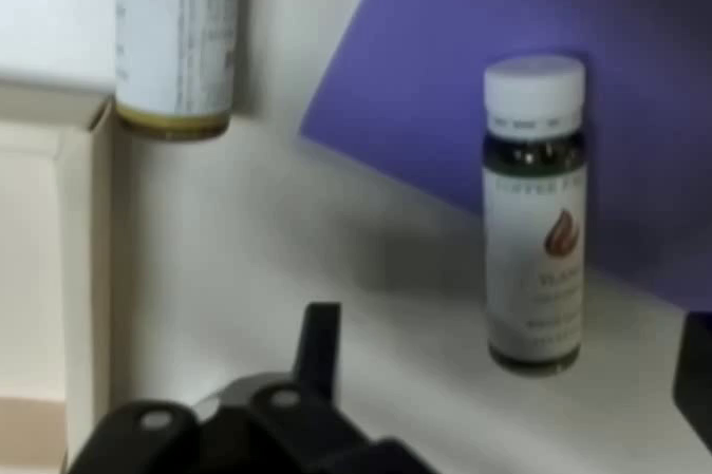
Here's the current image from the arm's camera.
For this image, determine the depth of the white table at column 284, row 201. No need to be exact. 19 cm.
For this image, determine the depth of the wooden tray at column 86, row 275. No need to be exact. 18 cm.
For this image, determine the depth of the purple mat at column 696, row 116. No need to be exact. 19 cm.
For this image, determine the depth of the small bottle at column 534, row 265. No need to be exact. 19 cm.
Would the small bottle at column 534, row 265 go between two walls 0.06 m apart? Yes.
